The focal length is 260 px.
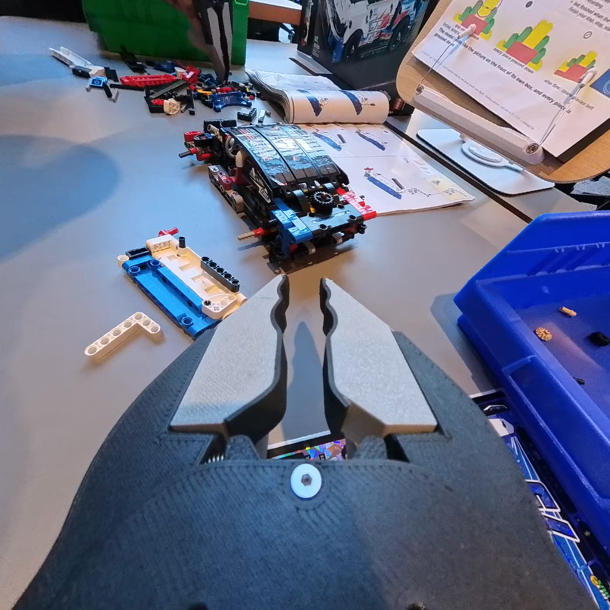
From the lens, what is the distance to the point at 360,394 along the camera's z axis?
0.071 metres

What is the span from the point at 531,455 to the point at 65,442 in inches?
11.19

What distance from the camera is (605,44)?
29.0 centimetres

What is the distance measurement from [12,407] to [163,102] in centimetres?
42.2

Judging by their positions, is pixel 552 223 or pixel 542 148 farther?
pixel 542 148

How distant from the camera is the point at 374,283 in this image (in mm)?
244

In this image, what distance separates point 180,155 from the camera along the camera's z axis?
0.953ft

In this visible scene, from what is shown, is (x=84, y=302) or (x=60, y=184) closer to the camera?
(x=84, y=302)

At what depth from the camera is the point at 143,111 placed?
377mm

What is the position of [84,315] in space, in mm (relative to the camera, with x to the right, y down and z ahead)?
(-156, 7, 181)

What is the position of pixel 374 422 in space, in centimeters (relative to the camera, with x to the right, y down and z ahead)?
(1.7, 3.0, 6.5)

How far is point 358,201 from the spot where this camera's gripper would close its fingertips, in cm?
12.7

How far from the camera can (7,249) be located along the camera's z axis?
0.202 m

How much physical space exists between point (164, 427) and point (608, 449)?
205 millimetres

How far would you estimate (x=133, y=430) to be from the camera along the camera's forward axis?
0.062 meters

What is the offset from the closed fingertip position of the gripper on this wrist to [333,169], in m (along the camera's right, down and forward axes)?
(0.027, -0.112, 0.085)

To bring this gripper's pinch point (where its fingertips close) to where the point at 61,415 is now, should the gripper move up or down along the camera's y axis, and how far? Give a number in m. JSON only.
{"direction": "down", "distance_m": 0.076}

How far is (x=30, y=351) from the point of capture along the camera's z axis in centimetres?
16.2

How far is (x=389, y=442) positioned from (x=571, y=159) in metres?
0.445

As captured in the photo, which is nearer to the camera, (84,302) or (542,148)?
(84,302)

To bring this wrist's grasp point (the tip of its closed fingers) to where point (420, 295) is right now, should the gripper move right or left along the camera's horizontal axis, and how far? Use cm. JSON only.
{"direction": "right", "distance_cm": 11.1}

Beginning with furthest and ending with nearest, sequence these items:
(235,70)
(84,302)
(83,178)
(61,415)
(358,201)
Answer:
1. (235,70)
2. (83,178)
3. (358,201)
4. (84,302)
5. (61,415)

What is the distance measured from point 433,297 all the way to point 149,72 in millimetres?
626

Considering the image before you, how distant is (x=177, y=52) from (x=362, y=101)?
405mm

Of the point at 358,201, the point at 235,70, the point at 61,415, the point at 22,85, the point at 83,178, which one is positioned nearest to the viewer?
the point at 61,415

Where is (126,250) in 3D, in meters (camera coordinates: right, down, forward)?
(-0.154, -0.047, 0.220)

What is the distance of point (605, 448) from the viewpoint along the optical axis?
0.430ft
